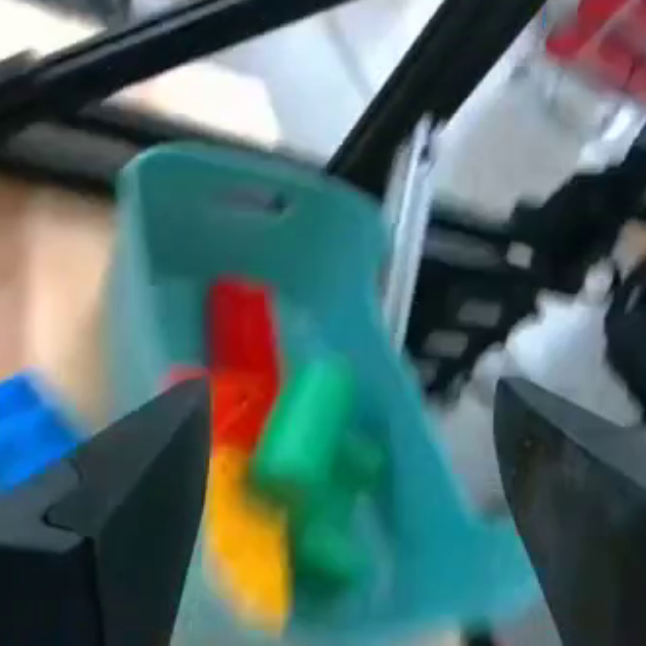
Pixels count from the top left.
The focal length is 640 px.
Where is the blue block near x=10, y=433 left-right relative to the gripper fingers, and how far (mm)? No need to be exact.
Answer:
left 113 millimeters
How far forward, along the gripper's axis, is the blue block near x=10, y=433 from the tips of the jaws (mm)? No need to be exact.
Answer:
97 millimeters
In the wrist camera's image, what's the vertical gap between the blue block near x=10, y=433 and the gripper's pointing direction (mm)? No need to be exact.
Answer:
down 66 millimeters
